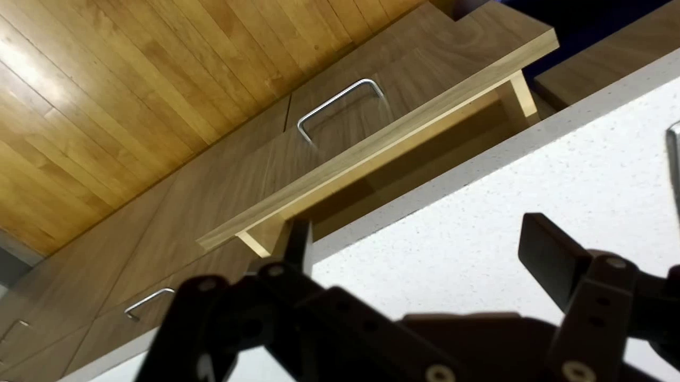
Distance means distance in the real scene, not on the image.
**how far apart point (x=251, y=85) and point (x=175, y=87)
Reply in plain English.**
The segment joining point (x=251, y=85) and point (x=175, y=87) has a length of 24.0 centimeters.

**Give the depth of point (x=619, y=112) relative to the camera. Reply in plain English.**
Point (x=619, y=112) has a depth from the camera of 34.1 centimeters.

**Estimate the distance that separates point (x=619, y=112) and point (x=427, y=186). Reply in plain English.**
Measured in 3D, the distance from point (x=619, y=112) to point (x=427, y=186) is 17.8 centimeters.

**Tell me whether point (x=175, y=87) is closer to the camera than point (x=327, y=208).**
No.

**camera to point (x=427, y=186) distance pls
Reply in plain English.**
From the lens, point (x=427, y=186) is about 40.6 centimeters away.

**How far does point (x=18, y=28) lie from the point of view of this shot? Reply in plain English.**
Point (x=18, y=28) lies at roughly 113.0 centimeters from the camera.

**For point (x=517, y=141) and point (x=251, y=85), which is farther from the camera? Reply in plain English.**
As for point (x=517, y=141) and point (x=251, y=85), the farther away is point (x=251, y=85).

